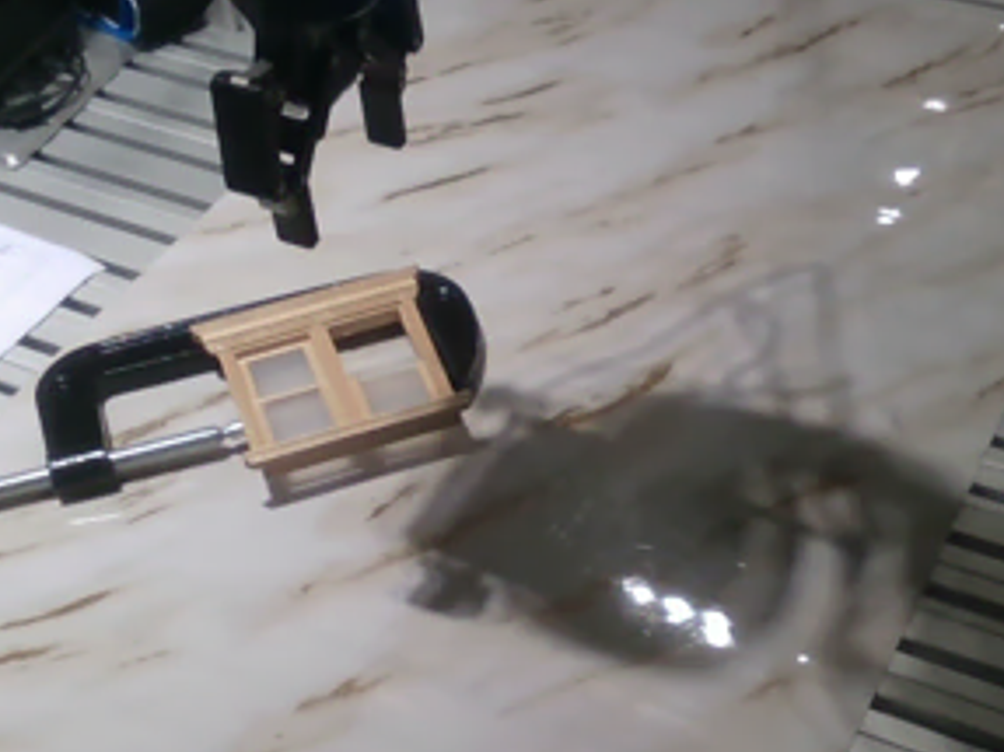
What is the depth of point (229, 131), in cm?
74.2
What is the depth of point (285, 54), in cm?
73.9
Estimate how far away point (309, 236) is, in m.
0.803
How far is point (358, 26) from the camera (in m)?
0.773
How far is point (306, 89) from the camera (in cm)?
75.7
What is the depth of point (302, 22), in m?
0.726
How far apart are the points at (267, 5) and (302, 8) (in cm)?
1.6
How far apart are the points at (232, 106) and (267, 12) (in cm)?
4.5
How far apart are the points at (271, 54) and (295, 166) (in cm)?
5.3
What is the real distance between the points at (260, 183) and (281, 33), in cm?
7.0
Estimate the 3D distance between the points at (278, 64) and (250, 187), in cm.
5.8
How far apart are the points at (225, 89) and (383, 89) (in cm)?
12.7
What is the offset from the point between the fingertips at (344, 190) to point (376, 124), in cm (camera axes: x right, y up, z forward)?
1.5, 3.9, 1.7
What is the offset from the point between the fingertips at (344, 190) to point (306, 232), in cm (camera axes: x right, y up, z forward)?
-1.4, -2.9, -3.9
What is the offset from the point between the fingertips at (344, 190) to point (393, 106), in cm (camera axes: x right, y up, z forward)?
2.5, 4.5, 0.3
